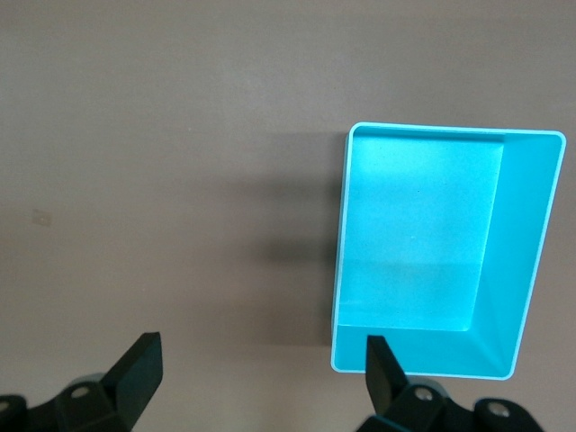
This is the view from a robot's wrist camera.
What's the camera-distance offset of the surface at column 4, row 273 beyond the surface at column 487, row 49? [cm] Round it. ~8 centimeters
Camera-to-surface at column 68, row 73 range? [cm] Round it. ~48 centimeters
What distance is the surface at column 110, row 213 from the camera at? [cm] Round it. ~52 centimeters
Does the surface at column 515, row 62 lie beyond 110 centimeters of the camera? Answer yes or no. No
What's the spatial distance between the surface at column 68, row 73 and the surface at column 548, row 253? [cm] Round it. ~75 centimeters
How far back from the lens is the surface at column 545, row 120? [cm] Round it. ~48 centimeters
